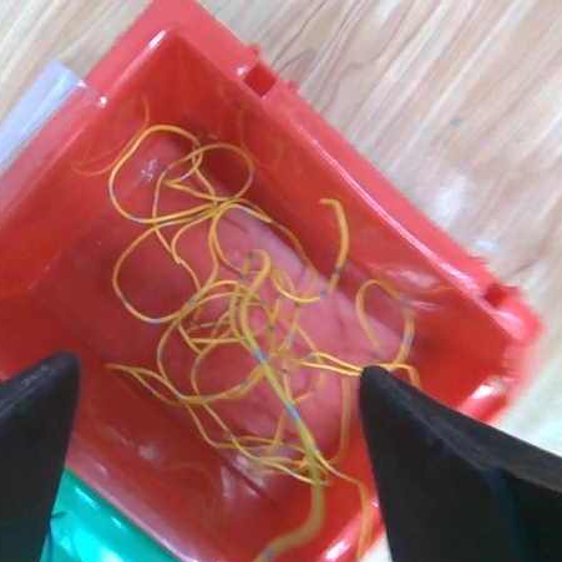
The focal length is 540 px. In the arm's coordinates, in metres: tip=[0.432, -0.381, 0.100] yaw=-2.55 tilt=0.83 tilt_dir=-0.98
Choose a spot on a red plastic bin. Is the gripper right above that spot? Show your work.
Red plastic bin: pixel (6, 299)
Where the gripper would land: (219, 341)
Offset right in the picture ≈ -0.074 m
Offset up in the picture ≈ 0.017 m
Picture right, in the arm's axes = (cos(yaw), sin(yaw)) = (cos(-2.55), sin(-2.55)) = (-0.830, -0.558)
Picture up, in the arm's axes = (-sin(yaw), cos(yaw)) = (0.558, -0.830)
Move = offset right · picture right + offset up · picture up = -0.074 · (-0.830, -0.558) + 0.017 · (0.558, -0.830) = (0.071, 0.027) m
New position = tip + move = (0.432, -0.381) + (0.071, 0.027) = (0.503, -0.354) m
Length of the move = √(0.071² + 0.027²) = 0.076 m
Lined up (within 0.02 m)? 0.076 ≥ 0.02, so no
